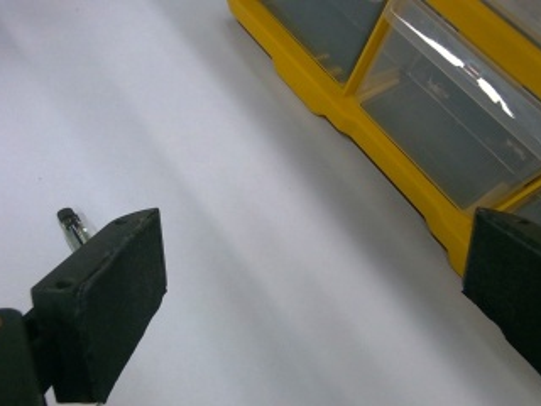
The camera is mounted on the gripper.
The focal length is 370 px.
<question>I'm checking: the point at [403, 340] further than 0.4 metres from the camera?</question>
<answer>no</answer>
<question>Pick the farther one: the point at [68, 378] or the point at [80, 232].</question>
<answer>the point at [80, 232]</answer>
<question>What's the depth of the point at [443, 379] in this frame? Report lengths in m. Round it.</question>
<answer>0.20 metres</answer>
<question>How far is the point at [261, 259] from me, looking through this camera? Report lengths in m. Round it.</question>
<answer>0.21 metres</answer>
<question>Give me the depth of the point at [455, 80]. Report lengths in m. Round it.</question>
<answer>0.18 metres</answer>
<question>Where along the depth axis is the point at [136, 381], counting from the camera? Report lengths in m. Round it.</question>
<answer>0.17 metres</answer>
